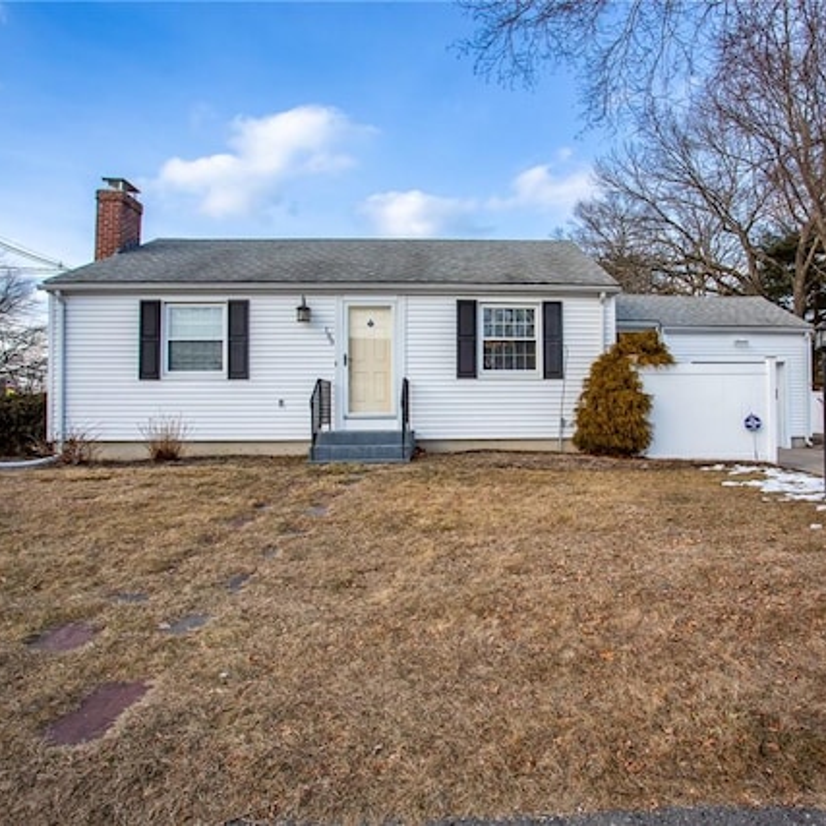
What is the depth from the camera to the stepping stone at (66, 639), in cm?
307.1
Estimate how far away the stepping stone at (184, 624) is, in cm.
321.9
